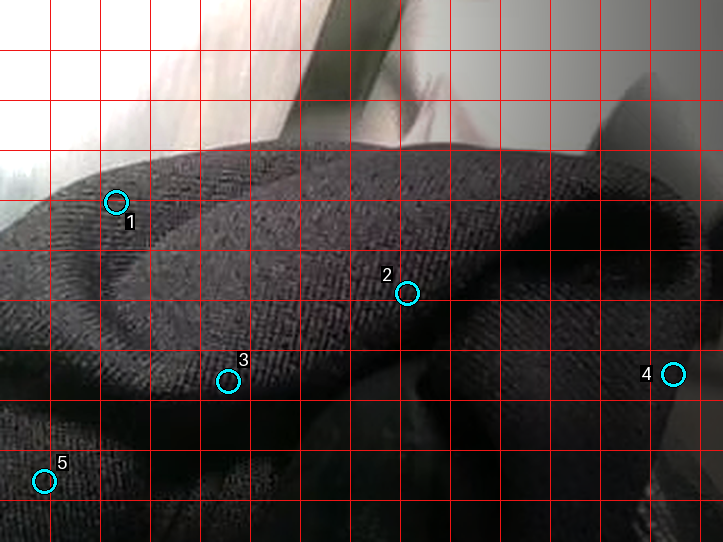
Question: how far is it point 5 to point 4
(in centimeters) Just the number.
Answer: 5.3

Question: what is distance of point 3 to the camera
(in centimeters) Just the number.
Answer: 7.4

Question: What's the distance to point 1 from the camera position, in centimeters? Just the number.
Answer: 8.2

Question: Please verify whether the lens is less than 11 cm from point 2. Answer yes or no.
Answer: Yes

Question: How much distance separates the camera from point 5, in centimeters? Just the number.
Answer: 7.8

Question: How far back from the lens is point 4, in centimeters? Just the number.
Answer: 6.7

